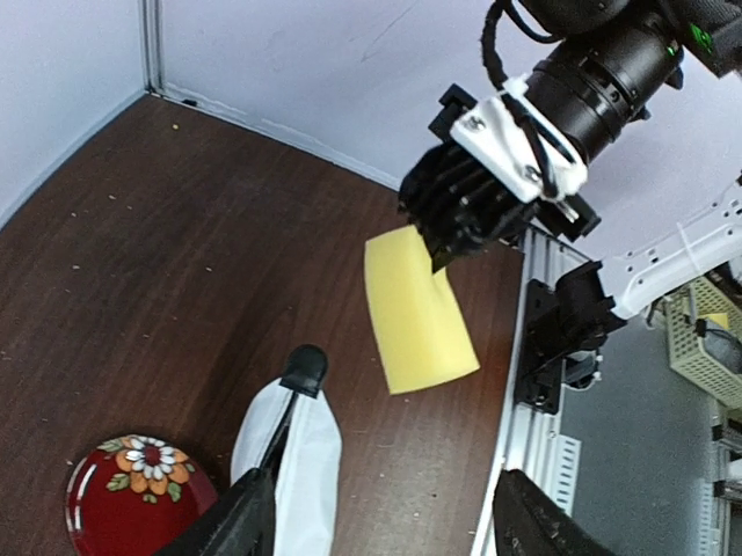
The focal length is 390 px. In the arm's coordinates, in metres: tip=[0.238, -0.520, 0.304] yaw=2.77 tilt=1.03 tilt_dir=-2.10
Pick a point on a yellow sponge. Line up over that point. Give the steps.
Yellow sponge: pixel (426, 350)
Spot straight below the gripper: (315, 506)
Offset right in the picture ≈ 0.034 m
Offset up in the picture ≈ 0.071 m
Picture right, in the arm's axes = (cos(yaw), sin(yaw)) = (cos(2.77), sin(2.77)) = (-0.932, 0.363)
Picture up, in the arm's axes = (-sin(yaw), cos(yaw)) = (-0.363, -0.932)
Move = offset right × picture right + offset up × picture up = 0.034 × (-0.932, 0.363) + 0.071 × (-0.363, -0.932) = (-0.057, -0.054) m
Goal = tip + move = (0.238, -0.520) + (-0.057, -0.054) = (0.181, -0.574) m
Distance to move = √((-0.057)² + (-0.054)²) = 0.079 m
Lined up before the move (within 0.02 m)? 0.079 ≥ 0.02, so no
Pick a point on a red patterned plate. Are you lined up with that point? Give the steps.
Red patterned plate: pixel (137, 491)
Spot straight below the gripper: (315, 506)
Offset right in the picture ≈ -0.164 m
Offset up in the picture ≈ -0.012 m (measured parallel to the ground, though from here the point appears above the landing spot)
Picture right, in the arm's axes = (cos(yaw), sin(yaw)) = (cos(2.77), sin(2.77)) = (-0.932, 0.363)
Picture up, in the arm's axes = (-sin(yaw), cos(yaw)) = (-0.363, -0.932)
Move = offset right × picture right + offset up × picture up = -0.164 × (-0.932, 0.363) + (-0.012) × (-0.363, -0.932) = (0.157, -0.048) m
Goal = tip + move = (0.238, -0.520) + (0.157, -0.048) = (0.395, -0.568) m
Distance to move = √(0.157² + (-0.048)²) = 0.164 m
Lined up (within 0.02 m)? 0.164 ≥ 0.02, so no
